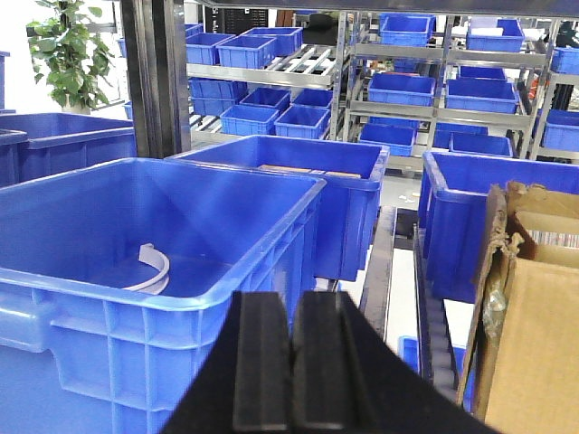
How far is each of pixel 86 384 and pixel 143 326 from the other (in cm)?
7.1

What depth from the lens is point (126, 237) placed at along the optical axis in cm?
67.9

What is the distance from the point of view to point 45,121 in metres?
1.143

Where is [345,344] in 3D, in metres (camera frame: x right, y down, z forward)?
(0.010, 0.029, 0.094)

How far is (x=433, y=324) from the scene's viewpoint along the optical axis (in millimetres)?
614

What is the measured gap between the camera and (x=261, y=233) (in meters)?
0.661

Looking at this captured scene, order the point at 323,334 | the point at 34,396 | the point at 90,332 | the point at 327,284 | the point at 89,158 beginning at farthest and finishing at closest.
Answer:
the point at 89,158 > the point at 327,284 > the point at 34,396 > the point at 90,332 > the point at 323,334

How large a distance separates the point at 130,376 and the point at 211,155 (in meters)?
0.616

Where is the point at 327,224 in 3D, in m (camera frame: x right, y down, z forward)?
(0.049, 0.030, 0.679)

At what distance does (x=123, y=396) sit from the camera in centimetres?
29.3

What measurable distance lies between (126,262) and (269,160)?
1.538 ft

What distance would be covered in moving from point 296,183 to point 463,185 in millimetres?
477

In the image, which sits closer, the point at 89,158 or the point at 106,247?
the point at 106,247

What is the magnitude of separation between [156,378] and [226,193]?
0.400 meters

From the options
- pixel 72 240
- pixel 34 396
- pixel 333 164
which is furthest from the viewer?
pixel 333 164

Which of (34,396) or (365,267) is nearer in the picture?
(34,396)

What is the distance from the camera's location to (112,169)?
636 mm

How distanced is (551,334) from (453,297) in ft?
1.180

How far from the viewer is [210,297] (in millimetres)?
275

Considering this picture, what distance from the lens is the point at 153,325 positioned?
27.0cm

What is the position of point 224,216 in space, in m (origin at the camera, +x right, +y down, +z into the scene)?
(-0.107, 0.018, 0.673)

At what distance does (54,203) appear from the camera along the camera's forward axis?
53.3 centimetres

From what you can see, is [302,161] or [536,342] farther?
[302,161]
